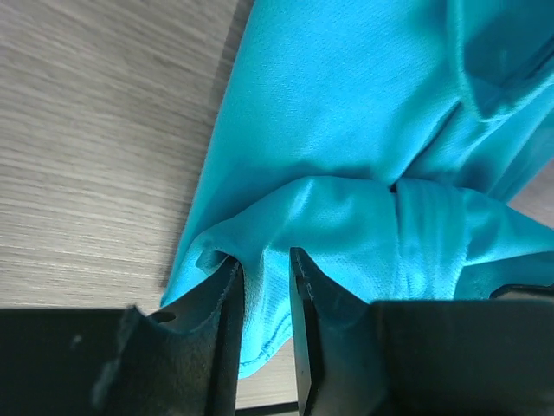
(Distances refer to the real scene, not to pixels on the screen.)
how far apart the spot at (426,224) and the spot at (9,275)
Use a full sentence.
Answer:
From the spot at (426,224) to the spot at (9,275) it is 20.7 cm.
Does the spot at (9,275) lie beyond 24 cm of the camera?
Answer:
no
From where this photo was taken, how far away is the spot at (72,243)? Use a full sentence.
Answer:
The camera sees the spot at (72,243) at a depth of 15.8 cm.
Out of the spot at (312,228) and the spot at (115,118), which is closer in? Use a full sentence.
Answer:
Between the spot at (312,228) and the spot at (115,118), the lens is nearest to the spot at (115,118).
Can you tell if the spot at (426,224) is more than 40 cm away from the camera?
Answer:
no
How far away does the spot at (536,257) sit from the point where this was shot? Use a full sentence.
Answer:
In camera coordinates, the spot at (536,257) has a depth of 18.2 cm.
